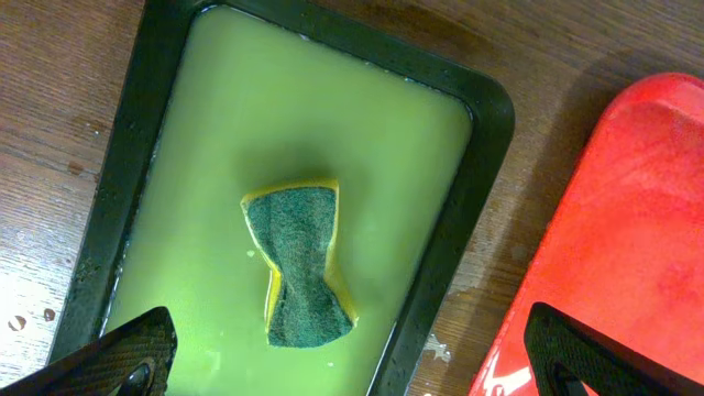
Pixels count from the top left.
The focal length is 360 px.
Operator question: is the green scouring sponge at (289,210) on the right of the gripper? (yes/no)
no
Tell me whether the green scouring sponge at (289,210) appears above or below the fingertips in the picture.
above
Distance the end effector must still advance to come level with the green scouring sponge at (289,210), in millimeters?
99 mm
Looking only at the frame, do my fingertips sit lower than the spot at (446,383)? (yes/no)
no
